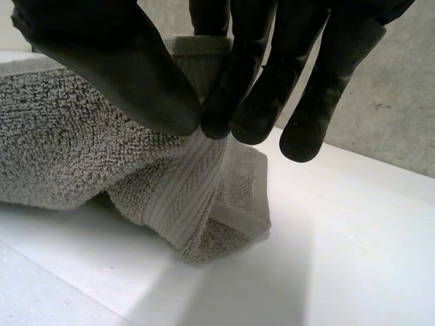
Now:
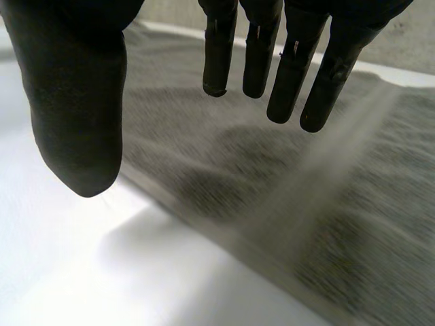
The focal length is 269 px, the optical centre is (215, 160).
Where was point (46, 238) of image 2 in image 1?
out of view
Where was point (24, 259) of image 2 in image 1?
out of view
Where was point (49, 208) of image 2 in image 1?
out of view
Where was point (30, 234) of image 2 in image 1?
out of view
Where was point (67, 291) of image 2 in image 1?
out of view
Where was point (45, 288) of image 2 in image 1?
out of view
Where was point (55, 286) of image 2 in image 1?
out of view
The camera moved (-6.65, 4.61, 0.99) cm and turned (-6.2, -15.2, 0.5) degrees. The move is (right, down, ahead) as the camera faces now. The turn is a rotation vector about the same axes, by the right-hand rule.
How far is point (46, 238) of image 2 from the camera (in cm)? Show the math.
In image 1: out of view, so can't triangulate
Depth by eye ≈ 24.1 cm
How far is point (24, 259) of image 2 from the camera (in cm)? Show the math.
In image 1: out of view, so can't triangulate
Depth by eye ≈ 22.6 cm
